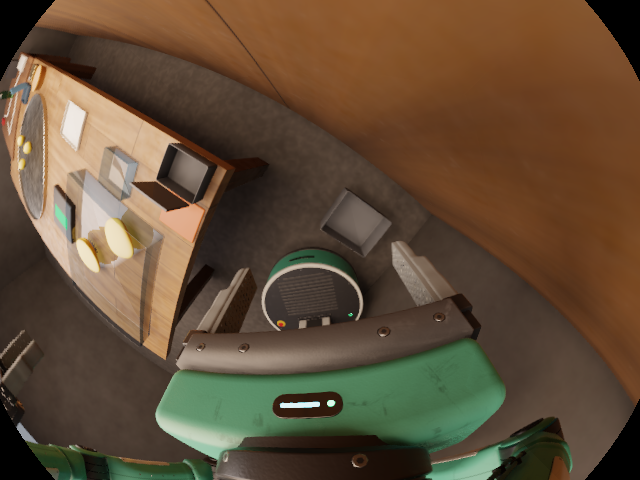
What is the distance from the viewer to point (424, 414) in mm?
35

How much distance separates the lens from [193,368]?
0.201 feet

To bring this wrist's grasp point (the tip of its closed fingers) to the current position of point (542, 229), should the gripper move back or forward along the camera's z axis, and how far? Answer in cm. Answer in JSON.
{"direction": "forward", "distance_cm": 2.7}

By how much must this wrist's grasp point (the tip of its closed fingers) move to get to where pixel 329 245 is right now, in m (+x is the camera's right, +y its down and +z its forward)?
(0.057, 0.013, 1.148)

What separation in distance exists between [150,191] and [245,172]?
0.459 meters

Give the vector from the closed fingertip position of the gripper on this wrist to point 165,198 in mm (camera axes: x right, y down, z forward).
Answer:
(-324, -108, 201)

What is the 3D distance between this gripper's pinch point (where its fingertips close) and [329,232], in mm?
1015

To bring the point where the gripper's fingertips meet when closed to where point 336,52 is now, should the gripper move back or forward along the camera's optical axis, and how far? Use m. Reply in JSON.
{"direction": "forward", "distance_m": 0.036}

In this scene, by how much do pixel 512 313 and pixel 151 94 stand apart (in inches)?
86.31

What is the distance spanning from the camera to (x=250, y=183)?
116.2cm

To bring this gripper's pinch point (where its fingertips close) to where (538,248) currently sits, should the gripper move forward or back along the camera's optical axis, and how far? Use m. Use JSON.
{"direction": "forward", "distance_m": 0.080}

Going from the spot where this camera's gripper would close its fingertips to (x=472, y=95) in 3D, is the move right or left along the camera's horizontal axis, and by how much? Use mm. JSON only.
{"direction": "right", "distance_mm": 131}

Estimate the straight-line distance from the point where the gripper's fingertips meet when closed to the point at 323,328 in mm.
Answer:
91

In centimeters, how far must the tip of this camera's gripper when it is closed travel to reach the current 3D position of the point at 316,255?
99.1

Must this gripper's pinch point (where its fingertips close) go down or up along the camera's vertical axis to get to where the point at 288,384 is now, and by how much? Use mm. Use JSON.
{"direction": "down", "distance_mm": 21}

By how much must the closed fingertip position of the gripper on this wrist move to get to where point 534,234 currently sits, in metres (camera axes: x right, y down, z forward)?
(0.347, -0.030, 0.062)

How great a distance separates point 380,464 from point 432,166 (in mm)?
489

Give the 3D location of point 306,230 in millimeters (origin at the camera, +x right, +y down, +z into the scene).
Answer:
(-80, -56, 1274)

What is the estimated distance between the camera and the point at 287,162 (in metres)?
1.121

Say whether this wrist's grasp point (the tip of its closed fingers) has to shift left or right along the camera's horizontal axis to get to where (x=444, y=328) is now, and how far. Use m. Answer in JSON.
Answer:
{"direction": "right", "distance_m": 0.040}
